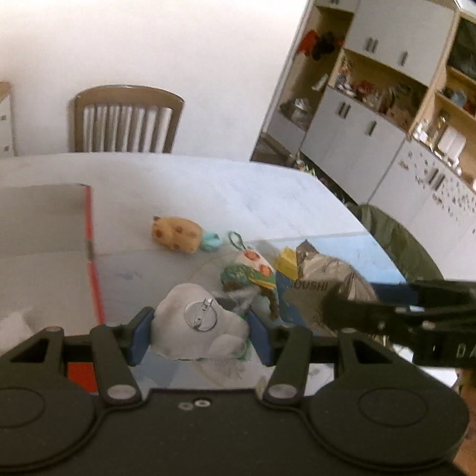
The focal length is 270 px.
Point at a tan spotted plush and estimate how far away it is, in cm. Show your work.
Position in the image: (178, 234)
Opposite edges: (151, 229), (201, 239)
Size in pixels = sqrt((201 - 151)^2 + (239 - 229)^2) = 51 px
True size ≈ 7.3 cm
Distance = focal length * true size / size in pixels = 270 * 7.3 / 51 = 38.6 cm
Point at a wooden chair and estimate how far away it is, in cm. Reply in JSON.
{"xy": [125, 121], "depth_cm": 103.6}
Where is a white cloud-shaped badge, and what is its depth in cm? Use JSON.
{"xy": [198, 326], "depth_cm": 13.6}
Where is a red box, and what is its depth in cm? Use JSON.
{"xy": [88, 256], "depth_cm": 23.9}
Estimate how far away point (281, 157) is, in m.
2.776
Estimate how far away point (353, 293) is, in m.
0.143
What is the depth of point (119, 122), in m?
1.026
